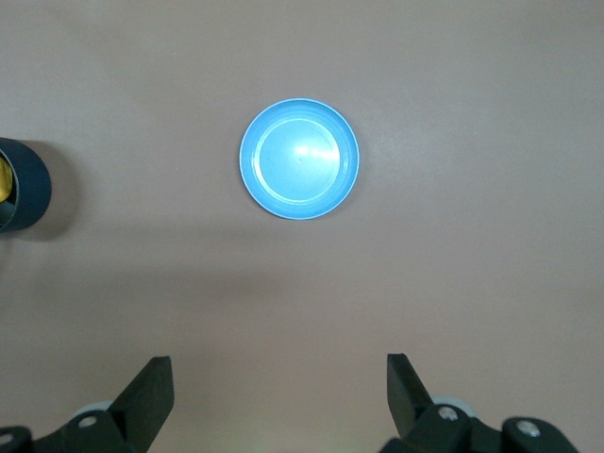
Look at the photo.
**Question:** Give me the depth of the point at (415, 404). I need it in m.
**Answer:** 0.114 m

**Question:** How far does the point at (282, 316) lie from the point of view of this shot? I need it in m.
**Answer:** 0.665 m

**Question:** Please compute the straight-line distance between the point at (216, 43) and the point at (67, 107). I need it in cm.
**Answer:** 27.6 cm

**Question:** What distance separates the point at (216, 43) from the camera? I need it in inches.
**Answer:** 23.7 in

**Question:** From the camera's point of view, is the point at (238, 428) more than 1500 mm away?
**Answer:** no

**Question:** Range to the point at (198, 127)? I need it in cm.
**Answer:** 62.1 cm

